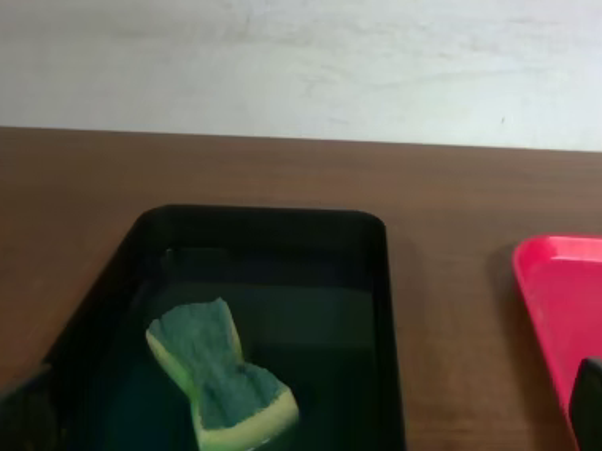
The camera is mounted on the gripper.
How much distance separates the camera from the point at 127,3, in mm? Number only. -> 562
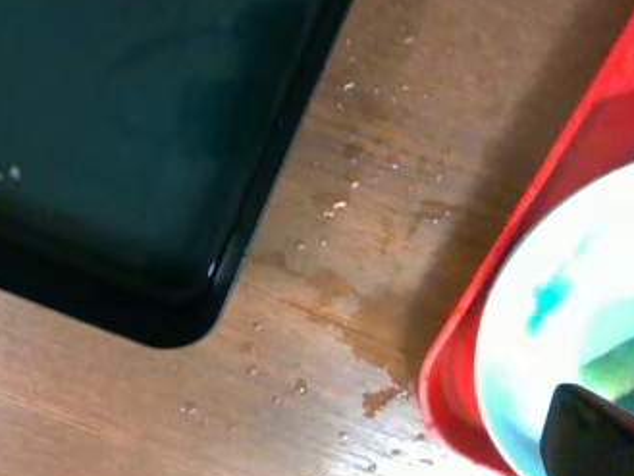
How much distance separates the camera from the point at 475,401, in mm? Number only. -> 323
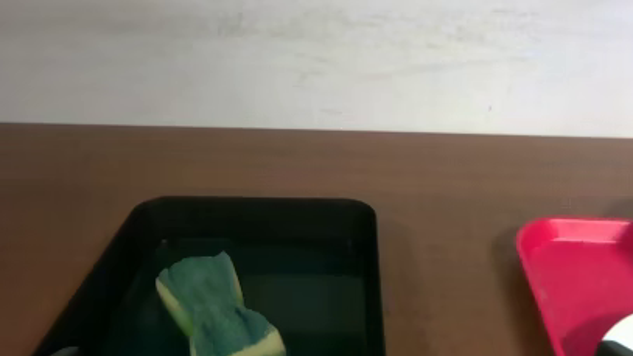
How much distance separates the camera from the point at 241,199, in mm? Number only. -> 403
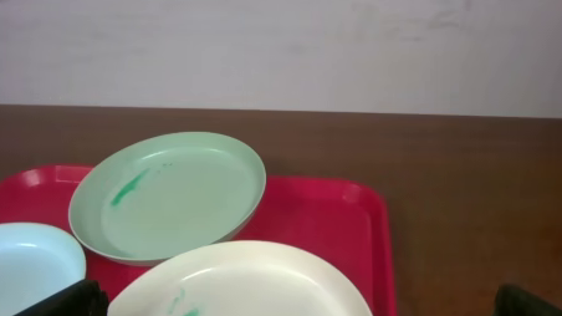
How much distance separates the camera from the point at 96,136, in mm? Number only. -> 578
